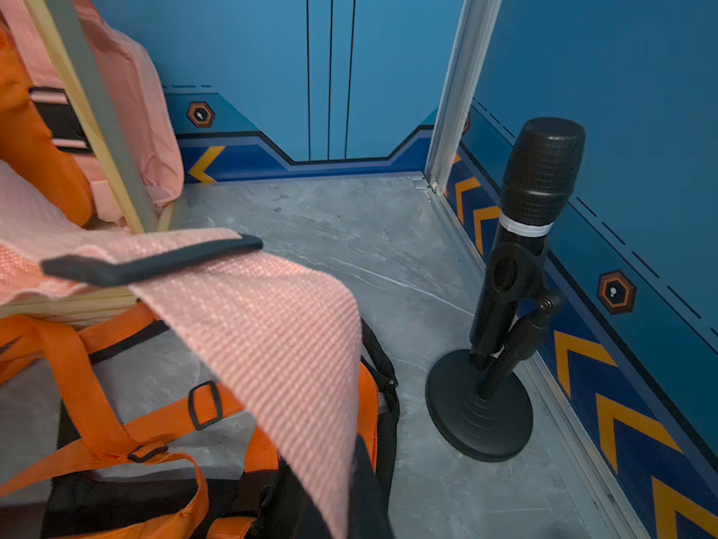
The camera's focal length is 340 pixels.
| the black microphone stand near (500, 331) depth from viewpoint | 0.322 meters. |
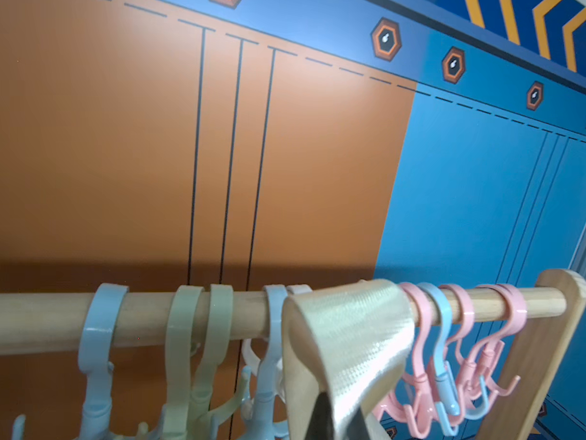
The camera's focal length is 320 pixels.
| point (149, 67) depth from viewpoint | 0.343 meters. |
